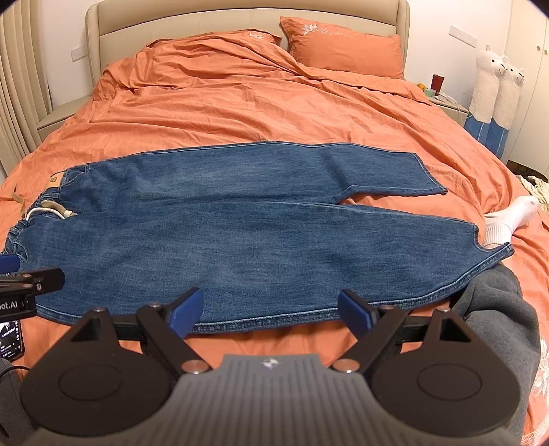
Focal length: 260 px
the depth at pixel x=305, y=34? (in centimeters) ~96.4 cm
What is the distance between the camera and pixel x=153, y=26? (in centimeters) ~92.8 cm
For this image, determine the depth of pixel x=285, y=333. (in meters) ~0.270 m
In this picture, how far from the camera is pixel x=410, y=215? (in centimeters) ~38.2 cm
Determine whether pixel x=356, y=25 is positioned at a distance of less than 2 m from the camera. yep
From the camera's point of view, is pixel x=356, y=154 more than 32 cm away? yep
